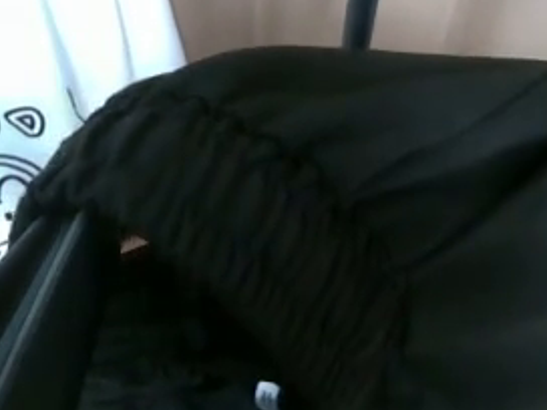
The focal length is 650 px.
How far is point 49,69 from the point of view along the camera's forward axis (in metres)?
0.601

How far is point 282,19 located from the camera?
718 mm

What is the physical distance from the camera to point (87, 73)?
2.081 feet

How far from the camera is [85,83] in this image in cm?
63.7
